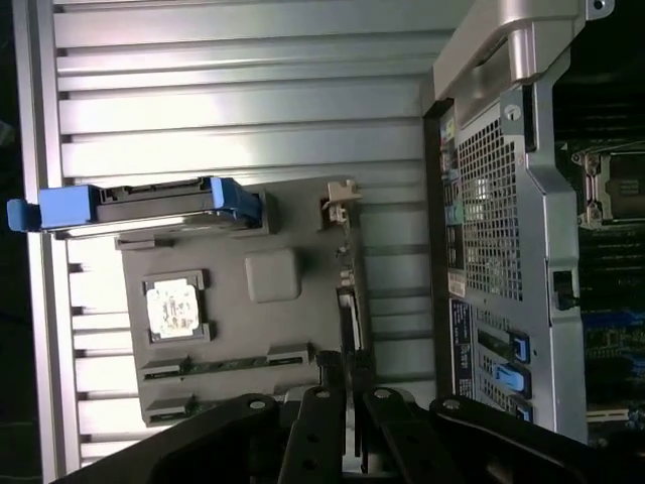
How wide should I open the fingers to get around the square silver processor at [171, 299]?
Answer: 44 millimetres
